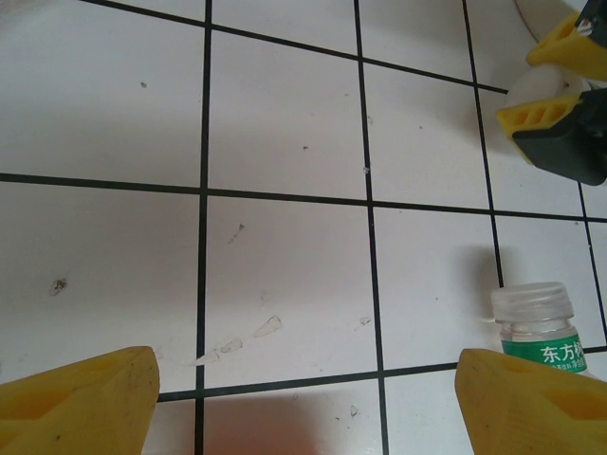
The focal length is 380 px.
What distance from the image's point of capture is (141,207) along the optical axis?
7.28 inches

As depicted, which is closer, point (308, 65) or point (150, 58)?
point (150, 58)

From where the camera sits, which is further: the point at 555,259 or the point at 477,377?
the point at 555,259

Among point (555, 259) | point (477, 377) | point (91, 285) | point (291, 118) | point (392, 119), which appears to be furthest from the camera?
point (555, 259)

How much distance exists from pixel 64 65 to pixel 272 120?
108mm

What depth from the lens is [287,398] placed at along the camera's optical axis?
0.630ft

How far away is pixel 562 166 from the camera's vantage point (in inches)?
8.37

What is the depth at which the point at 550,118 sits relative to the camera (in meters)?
0.203

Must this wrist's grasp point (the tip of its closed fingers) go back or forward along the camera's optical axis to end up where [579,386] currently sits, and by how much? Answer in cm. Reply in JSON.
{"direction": "back", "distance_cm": 2.3}

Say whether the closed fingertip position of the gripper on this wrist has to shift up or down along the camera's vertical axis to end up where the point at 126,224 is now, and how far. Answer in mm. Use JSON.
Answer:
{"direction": "up", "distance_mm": 37}

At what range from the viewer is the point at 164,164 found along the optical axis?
0.631 feet

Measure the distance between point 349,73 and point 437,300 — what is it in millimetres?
157

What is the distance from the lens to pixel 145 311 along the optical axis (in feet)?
0.580

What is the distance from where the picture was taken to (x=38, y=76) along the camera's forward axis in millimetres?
179

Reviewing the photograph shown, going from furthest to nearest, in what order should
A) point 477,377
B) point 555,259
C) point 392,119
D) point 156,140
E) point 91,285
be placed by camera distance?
1. point 555,259
2. point 392,119
3. point 156,140
4. point 91,285
5. point 477,377

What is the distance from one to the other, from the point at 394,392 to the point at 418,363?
23 mm

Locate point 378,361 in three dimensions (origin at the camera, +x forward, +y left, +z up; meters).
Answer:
(0.214, -0.044, -0.075)

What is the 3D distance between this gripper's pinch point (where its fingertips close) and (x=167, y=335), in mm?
108

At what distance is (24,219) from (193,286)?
0.265ft

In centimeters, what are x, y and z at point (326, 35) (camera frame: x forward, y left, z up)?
(24.4, -1.6, 12.7)

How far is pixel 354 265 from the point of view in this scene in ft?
0.720

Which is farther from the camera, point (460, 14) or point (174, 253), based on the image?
point (460, 14)

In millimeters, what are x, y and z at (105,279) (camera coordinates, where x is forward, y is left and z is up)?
(173, 91, -23)

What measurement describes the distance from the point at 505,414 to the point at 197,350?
0.143 m

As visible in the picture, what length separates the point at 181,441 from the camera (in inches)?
6.76

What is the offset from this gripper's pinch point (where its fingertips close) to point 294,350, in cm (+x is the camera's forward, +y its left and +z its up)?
(10.4, 0.5, -3.0)

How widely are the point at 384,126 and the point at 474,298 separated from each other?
0.128 m
